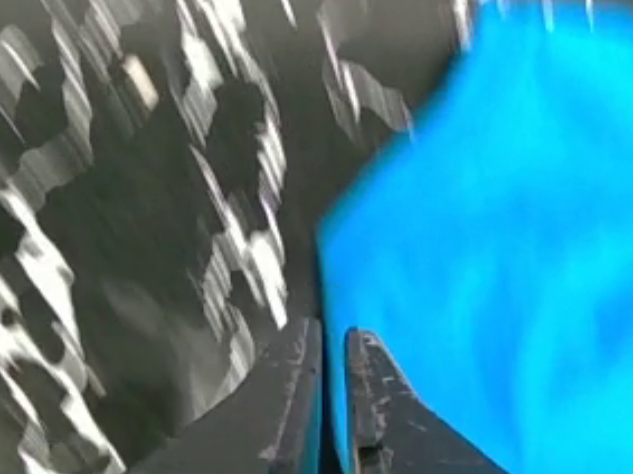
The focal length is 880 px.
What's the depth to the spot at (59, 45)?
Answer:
277 millimetres
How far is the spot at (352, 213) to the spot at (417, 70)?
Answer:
60 millimetres
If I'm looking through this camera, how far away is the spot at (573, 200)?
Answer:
303 millimetres
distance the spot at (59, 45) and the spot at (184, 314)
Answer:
94 millimetres
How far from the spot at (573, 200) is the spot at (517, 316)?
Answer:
52 millimetres
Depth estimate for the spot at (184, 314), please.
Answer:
266 millimetres
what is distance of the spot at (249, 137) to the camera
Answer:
284 millimetres
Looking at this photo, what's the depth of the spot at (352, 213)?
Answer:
283 millimetres
